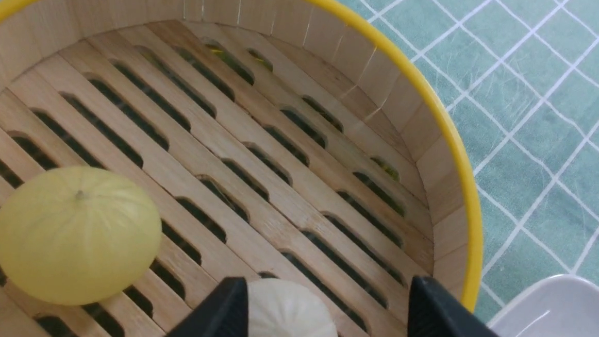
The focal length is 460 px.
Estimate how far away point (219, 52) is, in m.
0.25
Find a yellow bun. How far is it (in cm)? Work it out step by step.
Pixel: (78, 234)
Opposite edges: (40, 174), (113, 295)
Size in the image = sqrt((113 - 40)^2 + (295 - 174)^2) = 141 px
Actual size: about 5.2 cm
Depth = focal length * actual size / size in the image = 460 * 5.2 / 141 = 17.0 cm
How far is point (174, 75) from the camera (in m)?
0.24
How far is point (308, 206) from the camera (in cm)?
23.0
